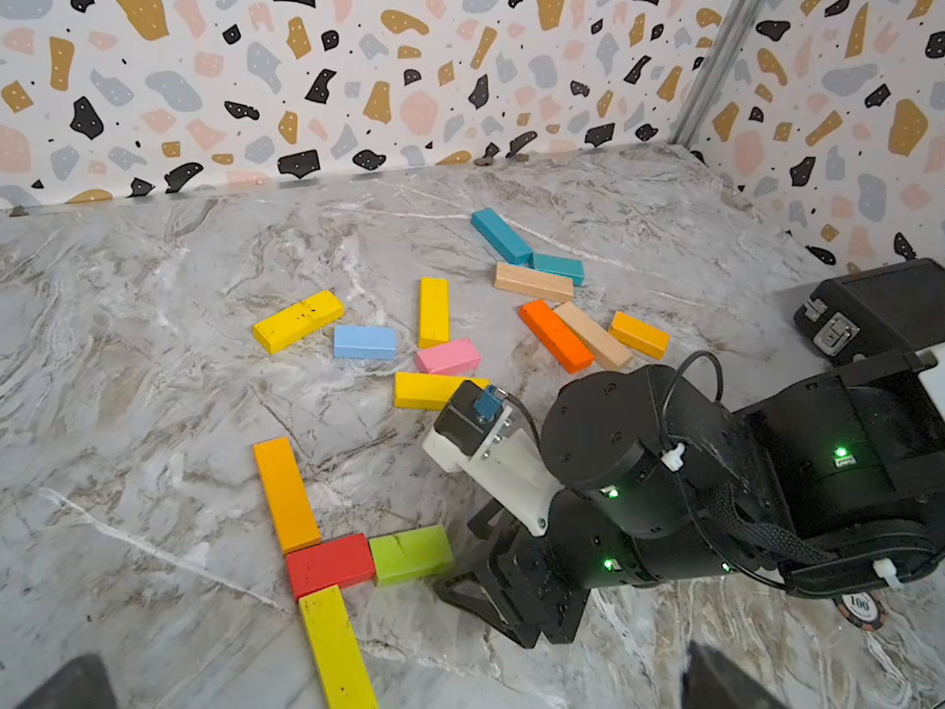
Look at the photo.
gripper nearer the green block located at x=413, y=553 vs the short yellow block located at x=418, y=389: green block
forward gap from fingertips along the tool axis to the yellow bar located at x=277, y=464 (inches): 12
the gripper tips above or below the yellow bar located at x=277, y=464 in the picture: below
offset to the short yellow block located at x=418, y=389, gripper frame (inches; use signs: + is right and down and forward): [1, 7, 15]
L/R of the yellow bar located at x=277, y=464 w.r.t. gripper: left
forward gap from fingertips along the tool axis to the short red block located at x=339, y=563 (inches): 10
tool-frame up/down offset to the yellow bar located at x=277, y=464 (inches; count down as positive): 8
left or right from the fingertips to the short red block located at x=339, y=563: left
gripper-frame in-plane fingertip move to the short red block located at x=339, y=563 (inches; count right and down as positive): [-2, 9]
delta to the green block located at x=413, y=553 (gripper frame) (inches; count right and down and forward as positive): [1, 9, 10]
